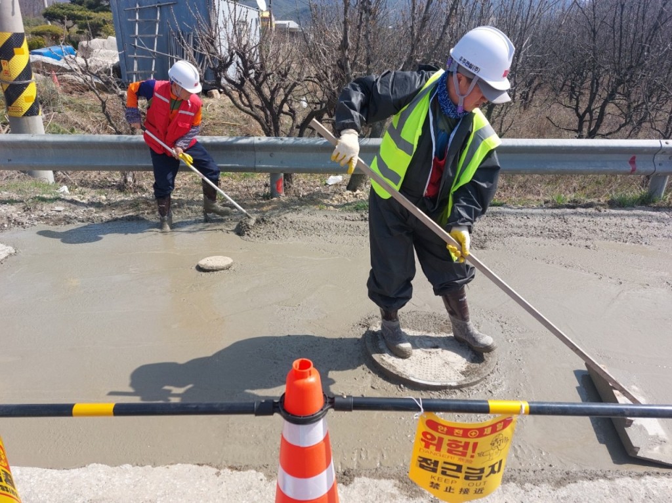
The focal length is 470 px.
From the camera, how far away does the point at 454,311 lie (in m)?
2.90

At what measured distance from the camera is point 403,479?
2035 mm

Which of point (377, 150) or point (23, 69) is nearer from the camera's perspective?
point (377, 150)

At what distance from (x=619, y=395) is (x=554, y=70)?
40.4 ft

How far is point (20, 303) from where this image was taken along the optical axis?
3383 millimetres

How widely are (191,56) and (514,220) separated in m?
4.32

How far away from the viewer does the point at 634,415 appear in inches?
61.3

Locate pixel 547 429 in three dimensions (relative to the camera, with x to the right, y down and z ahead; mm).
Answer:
(1050, 886, 2346)

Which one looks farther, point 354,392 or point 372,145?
point 372,145

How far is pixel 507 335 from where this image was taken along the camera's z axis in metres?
3.13

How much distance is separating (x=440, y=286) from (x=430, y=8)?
16.4 ft

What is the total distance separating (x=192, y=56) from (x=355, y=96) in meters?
4.12

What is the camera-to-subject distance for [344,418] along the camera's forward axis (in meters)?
2.39

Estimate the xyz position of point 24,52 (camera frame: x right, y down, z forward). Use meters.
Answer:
(-3.88, -2.48, 5.89)

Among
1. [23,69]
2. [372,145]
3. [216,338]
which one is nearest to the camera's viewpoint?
[216,338]

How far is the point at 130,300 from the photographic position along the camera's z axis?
3.45 metres

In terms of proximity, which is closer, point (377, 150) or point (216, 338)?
point (216, 338)

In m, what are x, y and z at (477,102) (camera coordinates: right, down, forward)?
(0.71, -0.75, 2.37)

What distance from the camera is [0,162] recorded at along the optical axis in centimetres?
504

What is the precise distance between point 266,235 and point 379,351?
82.0 inches

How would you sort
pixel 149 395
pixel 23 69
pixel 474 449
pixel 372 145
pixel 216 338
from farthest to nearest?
pixel 23 69 → pixel 372 145 → pixel 216 338 → pixel 149 395 → pixel 474 449

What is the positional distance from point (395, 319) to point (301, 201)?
283 centimetres

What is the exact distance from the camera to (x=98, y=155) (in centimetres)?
501
